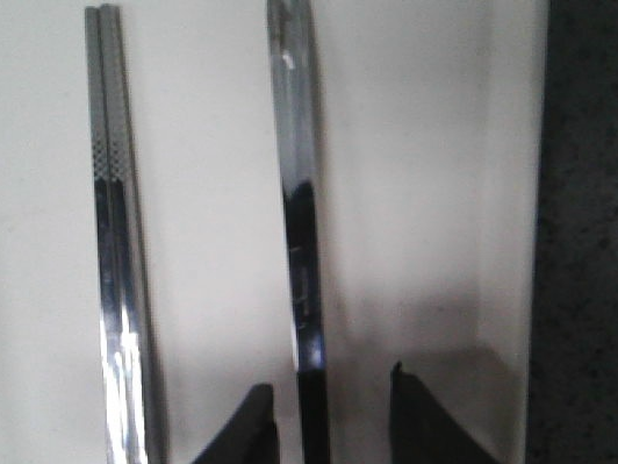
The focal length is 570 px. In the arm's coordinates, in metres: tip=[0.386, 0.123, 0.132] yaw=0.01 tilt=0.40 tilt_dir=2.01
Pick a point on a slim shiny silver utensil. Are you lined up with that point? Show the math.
Slim shiny silver utensil: pixel (133, 425)
Where the gripper would land: (349, 404)
Gap right in the picture ≈ -0.053 m
Gap up in the picture ≈ -0.005 m
Picture right, in the arm's axes = (cos(yaw), sin(yaw)) = (cos(0.01), sin(0.01)) = (1.000, 0.010)
Picture up, in the arm's axes = (-sin(yaw), cos(yaw)) = (-0.010, 1.000)
Move = gap right * picture right + gap up * picture up = -0.053 * (1.000, 0.010) + (-0.005) * (-0.010, 1.000) = (-0.053, -0.006) m
Goal = tip + move = (0.386, 0.123) + (-0.053, -0.006) = (0.333, 0.117) m
Length of the move = sqrt((-0.053)^2 + (-0.006)^2) = 0.053 m
Lined up (within 0.02 m)? 0.053 >= 0.02, so no
